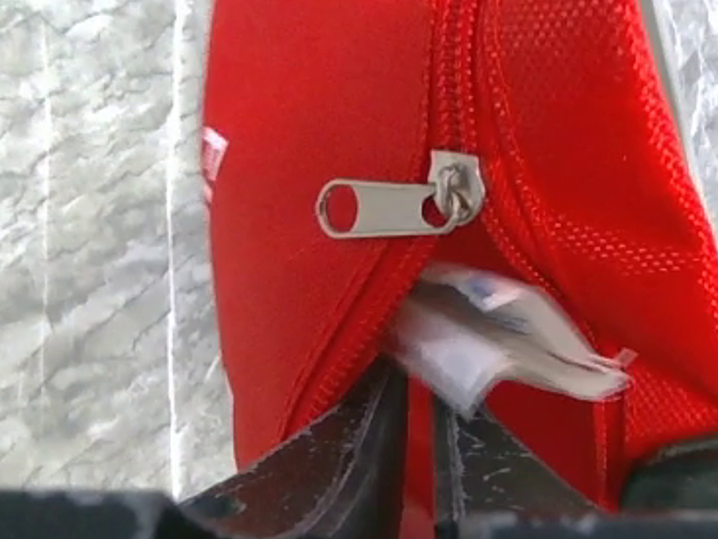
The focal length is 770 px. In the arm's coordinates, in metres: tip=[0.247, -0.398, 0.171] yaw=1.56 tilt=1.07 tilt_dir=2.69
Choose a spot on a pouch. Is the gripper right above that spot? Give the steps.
Pouch: at (569, 193)
Spot straight below the gripper: (420, 366)
Offset right in the picture ≈ -0.014 m (measured in the arm's xy plane; from this camera angle, the point appears right of the landing spot)
Offset up in the picture ≈ 0.028 m
Picture right, in the arm's axes = (cos(yaw), sin(yaw)) = (cos(1.56), sin(1.56)) = (0.011, 1.000)
Picture up, in the arm's axes = (-sin(yaw), cos(yaw)) = (-1.000, 0.011)
Move = offset right × picture right + offset up × picture up = -0.014 × (0.011, 1.000) + 0.028 × (-1.000, 0.011) = (-0.028, -0.014) m
New position = tip + move = (0.247, -0.398) + (-0.028, -0.014) = (0.219, -0.412) m
Length of the move = √((-0.028)² + (-0.014)²) = 0.031 m
Lined up (within 0.02 m)? 0.031 ≥ 0.02, so no
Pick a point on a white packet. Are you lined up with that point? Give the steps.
White packet: at (501, 345)
Spot straight below the gripper: (420, 366)
Offset right in the picture ≈ -0.011 m (measured in the arm's xy plane; from this camera angle, the point appears right of the landing spot)
Offset up in the picture ≈ 0.007 m
Picture right, in the arm's axes = (cos(yaw), sin(yaw)) = (cos(1.56), sin(1.56)) = (0.011, 1.000)
Picture up, in the arm's axes = (-sin(yaw), cos(yaw)) = (-1.000, 0.011)
Move = offset right × picture right + offset up × picture up = -0.011 × (0.011, 1.000) + 0.007 × (-1.000, 0.011) = (-0.007, -0.011) m
New position = tip + move = (0.247, -0.398) + (-0.007, -0.011) = (0.240, -0.409) m
Length of the move = √((-0.007)² + (-0.011)²) = 0.013 m
Lined up (within 0.02 m)? 0.013 < 0.02, so yes
